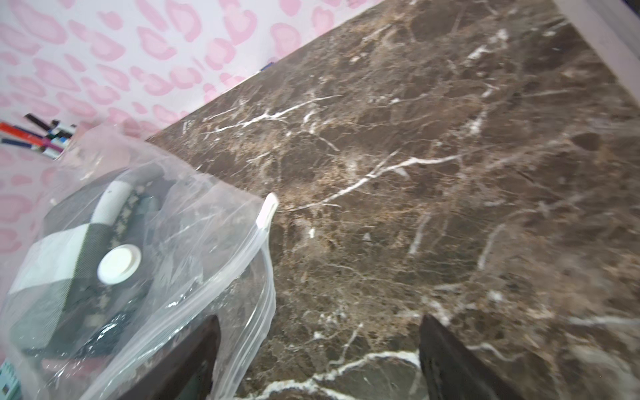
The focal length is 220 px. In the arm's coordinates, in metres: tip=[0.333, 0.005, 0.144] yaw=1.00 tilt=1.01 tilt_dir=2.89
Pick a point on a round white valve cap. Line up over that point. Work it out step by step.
Round white valve cap: at (118, 264)
Where the gripper would land: (384, 326)
Gap right in the image ~ -0.357 m
Gap up in the image ~ 0.070 m
Image right, in the arm's axes = (cos(yaw), sin(yaw)) = (cos(1.00), sin(1.00)) = (0.540, 0.841)
Image up, in the arm's axes = (-sin(yaw), cos(yaw)) = (-0.841, 0.540)
Move = gap right * image right + gap up * image up = -0.357 * (0.540, 0.841) + 0.070 * (-0.841, 0.540) = (-0.252, -0.262) m
New position = tip + move = (0.333, 0.005) + (-0.252, -0.262) = (0.081, -0.257) m
Distance to move = sqrt((-0.252)**2 + (-0.262)**2) = 0.364 m
Lined up to begin with (within 0.02 m)? 0.364 >= 0.02, so no
